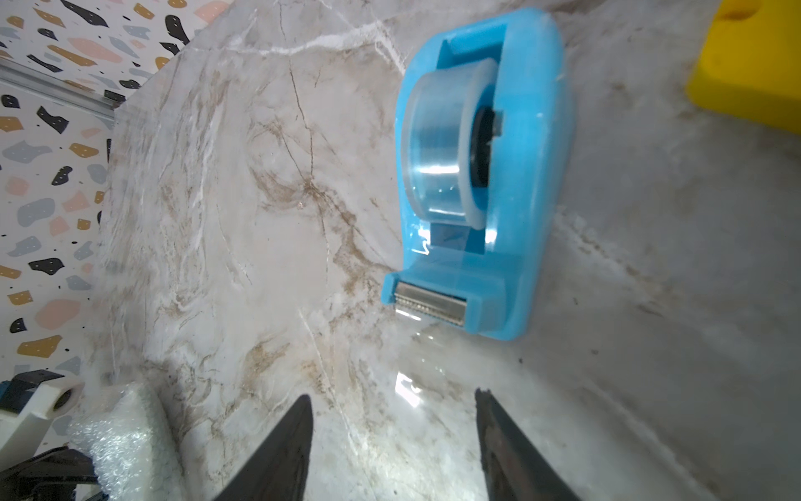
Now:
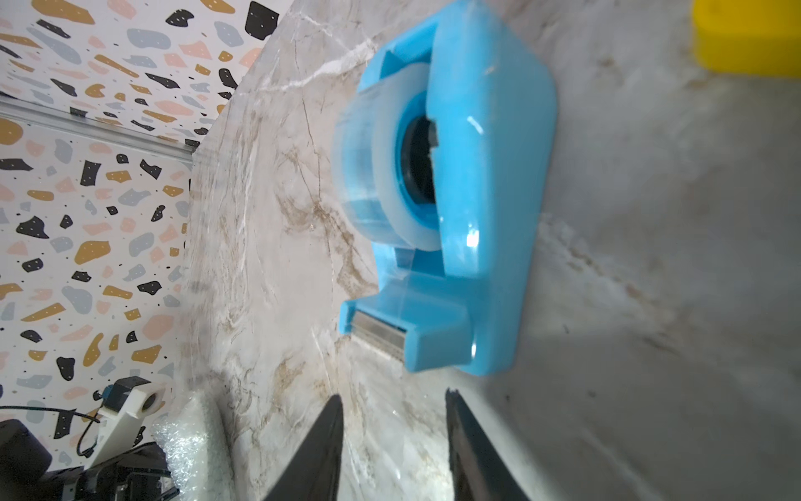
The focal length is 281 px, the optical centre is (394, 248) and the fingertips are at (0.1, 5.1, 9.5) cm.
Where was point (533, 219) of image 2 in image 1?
[552, 209]
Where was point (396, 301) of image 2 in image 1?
[438, 274]
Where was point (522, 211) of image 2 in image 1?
[549, 201]
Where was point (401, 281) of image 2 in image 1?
[435, 257]
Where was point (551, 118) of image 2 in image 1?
[571, 125]
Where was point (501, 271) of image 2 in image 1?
[535, 250]
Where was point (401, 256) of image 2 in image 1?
[435, 235]
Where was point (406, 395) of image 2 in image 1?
[414, 368]
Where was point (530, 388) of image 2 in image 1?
[541, 351]
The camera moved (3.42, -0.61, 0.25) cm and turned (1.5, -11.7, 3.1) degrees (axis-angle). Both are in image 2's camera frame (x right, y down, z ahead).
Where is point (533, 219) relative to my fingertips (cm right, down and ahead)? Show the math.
Same point in image 1: (552, 209)
Lens distortion: small
Corrected for the turn = (552, 209) rotated by (-1.5, 11.7, -3.1) degrees = (635, 200)
Disparity in x = 635 - 533 = 102 px
Pixels from centre = 635 - 394 = 241 px
Depth = (focal length · move right - pixels from centre · move ahead) / disparity = (281 · 3.42 - 241 · 0.25) / 102 = (961.02 - 60.25) / 102 = 900.77 / 102 = 8.8 cm
Right of the camera = (x - centre x) · depth / focal length = (533 - 394) · 8.8 / 281 = 4.4 cm
Down from the camera = (y - centre y) · depth / focal length = (219 - 248) · 8.8 / 281 = -0.9 cm
From the fingertips = (right, down, depth) - fingertips = (4.4, -0.9, 8.8) - (0.1, 5.1, 9.5) = (4.3, -6.0, -0.7) cm
Between the fingers? no
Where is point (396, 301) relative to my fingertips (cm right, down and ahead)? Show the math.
Same point in image 1: (438, 274)
Lens distortion: small
Corrected for the turn = (438, 274) rotated by (-1.5, 11.7, -3.1) degrees = (501, 279)
Disparity in x = 501 - 396 = 105 px
Pixels from centre = 501 - 394 = 107 px
Depth = (focal length · move right - pixels from centre · move ahead) / disparity = (281 · 3.42 - 107 · 0.25) / 105 = (961.02 - 26.75) / 105 = 934.27 / 105 = 8.9 cm
Right of the camera ≈ 0.0 cm
Down from the camera ≈ 1.5 cm
From the fingertips = (right, down, depth) - fingertips = (0.0, 1.5, 8.9) - (0.1, 5.1, 9.5) = (-0.1, -3.6, -0.6) cm
Between the fingers? no
